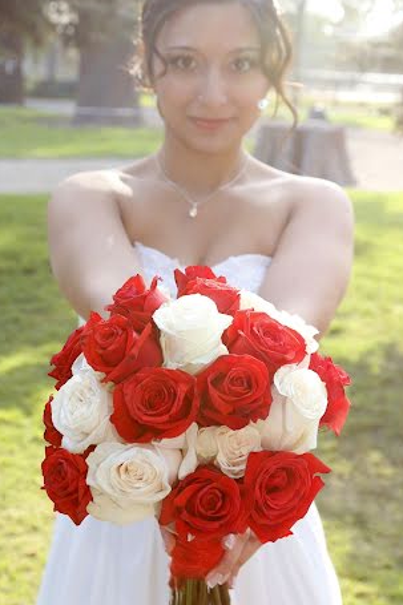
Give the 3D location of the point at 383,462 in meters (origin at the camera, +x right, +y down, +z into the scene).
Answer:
(1.11, 0.97, 5.31)

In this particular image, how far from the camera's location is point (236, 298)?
183 cm

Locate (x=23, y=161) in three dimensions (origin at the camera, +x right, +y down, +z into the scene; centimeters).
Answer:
(-332, -263, 1629)

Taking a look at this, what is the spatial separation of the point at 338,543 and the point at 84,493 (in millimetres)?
2962

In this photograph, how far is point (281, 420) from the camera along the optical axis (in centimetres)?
176

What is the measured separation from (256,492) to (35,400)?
14.9 feet

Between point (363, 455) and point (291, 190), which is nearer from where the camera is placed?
point (291, 190)

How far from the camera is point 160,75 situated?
2.45m

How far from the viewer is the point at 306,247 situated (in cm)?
242

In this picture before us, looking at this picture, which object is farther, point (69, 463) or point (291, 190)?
point (291, 190)

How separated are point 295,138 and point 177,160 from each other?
1231 centimetres

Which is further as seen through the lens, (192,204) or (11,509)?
(11,509)

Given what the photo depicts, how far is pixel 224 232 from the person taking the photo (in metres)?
2.61

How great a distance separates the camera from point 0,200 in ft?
40.2

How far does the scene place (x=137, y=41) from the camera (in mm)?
2776

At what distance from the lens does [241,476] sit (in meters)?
1.76

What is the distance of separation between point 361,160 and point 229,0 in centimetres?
1783

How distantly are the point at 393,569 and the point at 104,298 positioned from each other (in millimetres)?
2642

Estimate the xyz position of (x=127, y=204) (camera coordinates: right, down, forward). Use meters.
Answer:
(-0.22, -0.29, 2.59)

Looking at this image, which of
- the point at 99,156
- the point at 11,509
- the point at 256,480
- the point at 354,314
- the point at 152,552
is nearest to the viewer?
the point at 256,480

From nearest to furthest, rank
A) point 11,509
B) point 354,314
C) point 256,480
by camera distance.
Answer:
point 256,480 → point 11,509 → point 354,314

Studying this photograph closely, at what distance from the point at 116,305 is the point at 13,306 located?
6.46m

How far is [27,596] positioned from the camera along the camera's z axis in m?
3.99
